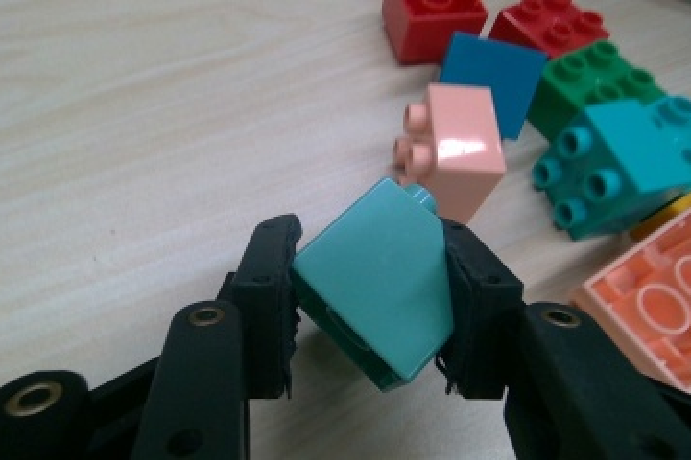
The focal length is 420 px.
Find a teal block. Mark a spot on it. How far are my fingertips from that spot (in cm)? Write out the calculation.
Where the fingertips would meet: at (359, 258), depth ≈ 11.4 cm
Teal block: at (371, 278), depth ≈ 8.3 cm
Ahead = object depth - fingertip depth = 8.3 - 11.4 = -3.1 cm
Right of the fingertips ≈ 0.0 cm
Down from the fingertips ≈ 0.2 cm
Straight-line distance = √(ahead² + right² + down²) = √((-3.1)² + 0.0² + 0.2²) = 3.1 cm
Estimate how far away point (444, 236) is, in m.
0.089
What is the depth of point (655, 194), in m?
0.116
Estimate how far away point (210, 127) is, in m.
0.154
